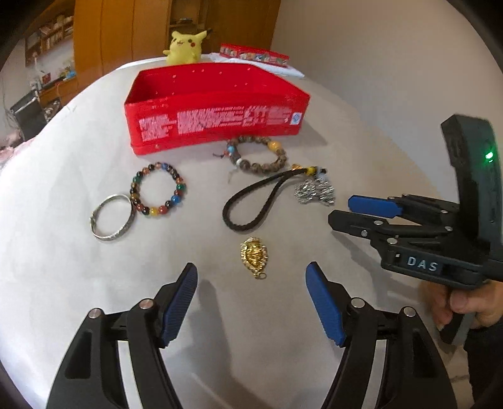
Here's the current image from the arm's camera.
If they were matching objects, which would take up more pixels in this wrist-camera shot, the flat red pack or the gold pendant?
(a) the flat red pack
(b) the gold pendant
b
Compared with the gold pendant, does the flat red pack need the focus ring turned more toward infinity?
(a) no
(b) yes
b
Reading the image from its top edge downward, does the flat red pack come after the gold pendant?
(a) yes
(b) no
b
